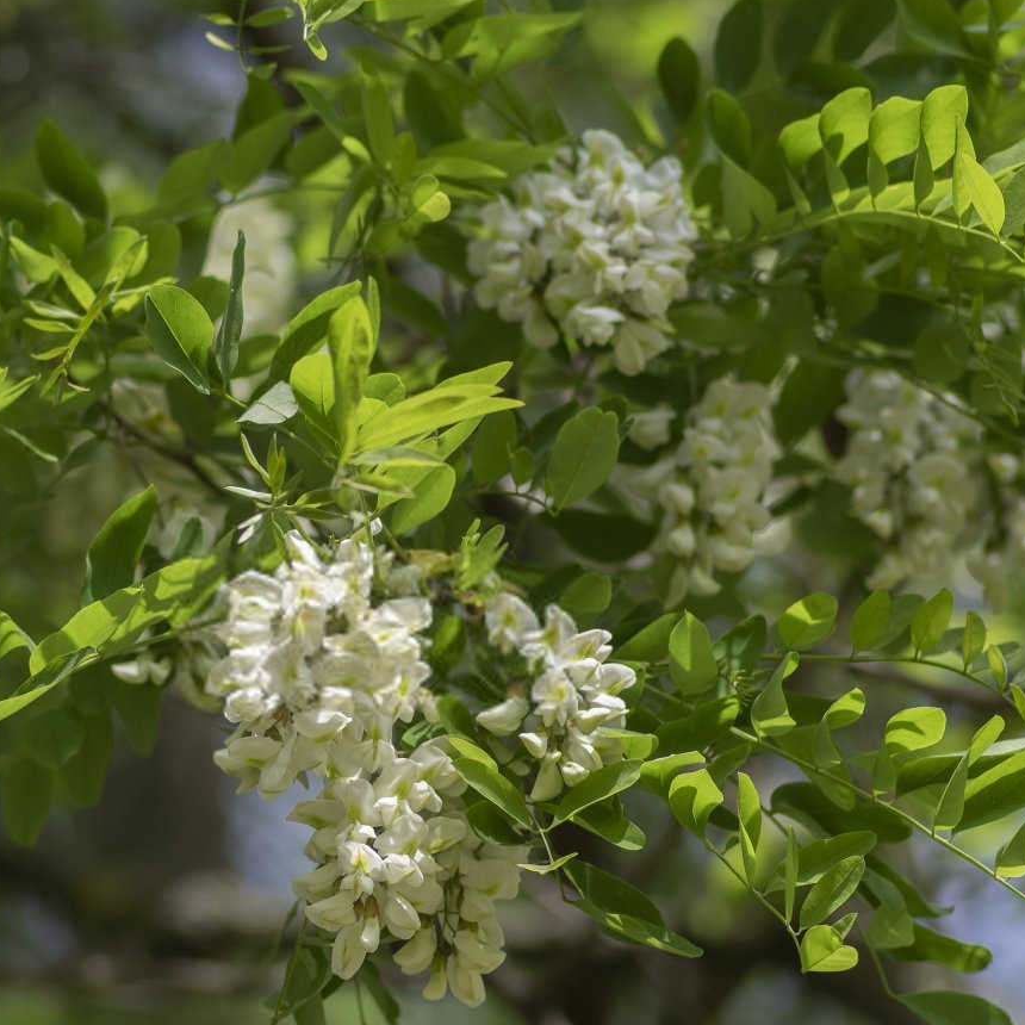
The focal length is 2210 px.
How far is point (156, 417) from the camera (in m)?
0.710
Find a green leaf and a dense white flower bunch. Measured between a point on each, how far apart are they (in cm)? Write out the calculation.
Green leaf: pixel (349, 367), depth ≈ 54.7 cm
Dense white flower bunch: pixel (368, 789), depth ≈ 56.3 cm
Offset across the image ≈ 10.5 cm
Depth offset = 56.3 − 54.7 = 1.6 cm
Total distance = √(offset across the image² + depth offset²) = √(10.5² + 1.6²) = 10.6 cm
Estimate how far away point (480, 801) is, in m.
0.584
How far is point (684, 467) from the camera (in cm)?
68.3
